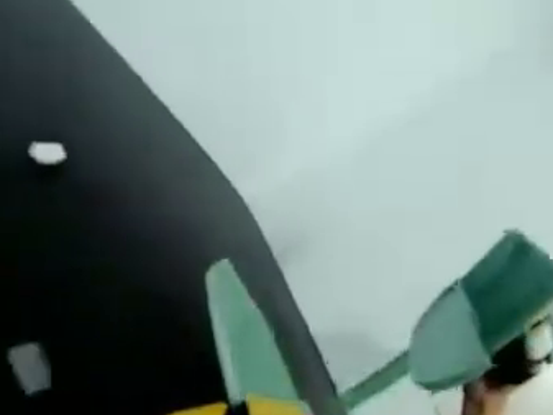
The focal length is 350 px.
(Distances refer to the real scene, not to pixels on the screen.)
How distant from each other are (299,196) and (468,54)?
1.901ft

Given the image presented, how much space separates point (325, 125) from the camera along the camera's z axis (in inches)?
28.80

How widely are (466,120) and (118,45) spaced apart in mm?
755

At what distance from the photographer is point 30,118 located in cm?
14.9

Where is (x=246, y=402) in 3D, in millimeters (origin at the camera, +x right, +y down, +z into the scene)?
(-9, 67, 105)

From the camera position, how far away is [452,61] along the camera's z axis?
716mm

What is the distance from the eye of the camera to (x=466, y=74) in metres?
0.77

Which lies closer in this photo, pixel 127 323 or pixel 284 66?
pixel 127 323

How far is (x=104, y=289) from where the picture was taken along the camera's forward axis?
14.2cm

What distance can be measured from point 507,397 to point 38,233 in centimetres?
38.9

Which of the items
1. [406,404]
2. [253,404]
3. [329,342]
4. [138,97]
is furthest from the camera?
[329,342]

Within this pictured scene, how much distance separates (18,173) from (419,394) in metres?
0.65

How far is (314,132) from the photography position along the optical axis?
73.6cm

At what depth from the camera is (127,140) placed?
0.28 meters

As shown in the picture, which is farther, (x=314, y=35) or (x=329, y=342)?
(x=329, y=342)

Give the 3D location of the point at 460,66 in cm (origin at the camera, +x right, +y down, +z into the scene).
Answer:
(47.5, -36.5, 73.8)

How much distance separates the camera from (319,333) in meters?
0.64

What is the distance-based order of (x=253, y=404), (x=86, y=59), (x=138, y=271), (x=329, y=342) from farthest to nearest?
(x=329, y=342), (x=86, y=59), (x=138, y=271), (x=253, y=404)

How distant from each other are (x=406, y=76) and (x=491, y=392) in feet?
2.17

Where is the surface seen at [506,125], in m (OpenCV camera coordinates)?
(0.562, -0.209, 0.686)

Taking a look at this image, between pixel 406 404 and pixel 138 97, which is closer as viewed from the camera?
pixel 138 97

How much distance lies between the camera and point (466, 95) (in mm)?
760

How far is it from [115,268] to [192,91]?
0.45m
